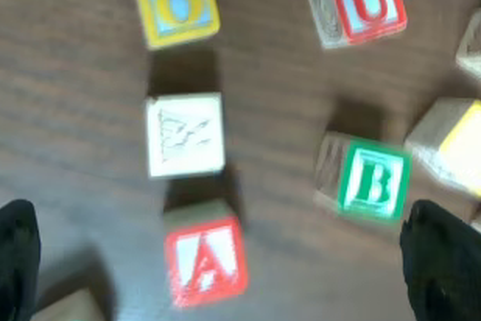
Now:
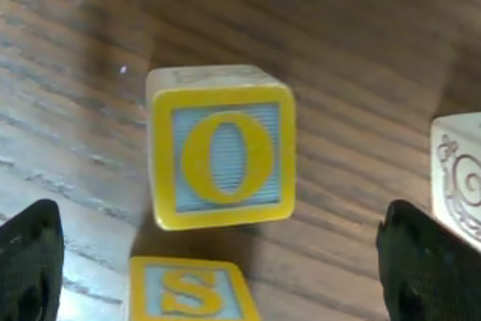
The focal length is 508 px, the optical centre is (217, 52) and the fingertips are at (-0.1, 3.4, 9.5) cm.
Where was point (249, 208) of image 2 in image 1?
[195, 27]
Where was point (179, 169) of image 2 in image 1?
[156, 11]
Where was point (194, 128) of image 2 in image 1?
out of view
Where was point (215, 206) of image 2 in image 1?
[178, 28]
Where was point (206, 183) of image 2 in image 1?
[170, 16]
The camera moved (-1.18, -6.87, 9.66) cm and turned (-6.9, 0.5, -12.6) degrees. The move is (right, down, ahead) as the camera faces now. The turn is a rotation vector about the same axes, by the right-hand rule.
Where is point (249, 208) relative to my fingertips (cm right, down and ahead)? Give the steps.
Match in image 1: (195, 27)
Lens distortion: small
Corrected for the turn = (195, 27) rotated by (6.9, -0.5, 12.6) degrees = (203, -39)
Disparity in y = -39 - 208 = -247 px
Pixels from centre = -39 - 52 = -91 px
Depth = (focal length · move down - pixels from centre · move ahead) / disparity = (508 · (-6.87) - (-91) · 9.66) / (-247) = (-3489.96 - (-879.06)) / (-247) = -2610.9 / (-247) = 10.6 cm
Right of the camera = (x - centre x) · depth / focal length = (249 - 217) · 10.6 / 508 = 0.7 cm
Down from the camera = (y - centre y) · depth / focal length = (208 - 52) · 10.6 / 508 = 3.3 cm
From the fingertips = (right, down, depth) - fingertips = (0.7, 3.3, 10.6) - (-0.1, 3.4, 9.5) = (0.8, -0.1, 1.1) cm
Between the fingers? maybe
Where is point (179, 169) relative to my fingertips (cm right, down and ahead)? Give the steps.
Match in image 1: (156, 11)
Lens distortion: small
Corrected for the turn = (156, 11) rotated by (6.9, -0.5, 12.6) degrees = (168, -64)
Disparity in y = -64 - 169 = -233 px
Pixels from centre = -64 - 52 = -116 px
Depth = (focal length · move down - pixels from centre · move ahead) / disparity = (508 · (-6.87) - (-116) · 9.66) / (-233) = (-3489.96 - (-1120.56)) / (-233) = -2369.4 / (-233) = 10.2 cm
Right of the camera = (x - centre x) · depth / focal length = (179 - 217) · 10.2 / 508 = -0.8 cm
Down from the camera = (y - centre y) · depth / focal length = (169 - 52) · 10.2 / 508 = 2.3 cm
From the fingertips = (right, down, depth) - fingertips = (-0.8, 2.3, 10.2) - (-0.1, 3.4, 9.5) = (-0.7, -1.1, 0.7) cm
Between the fingers? maybe
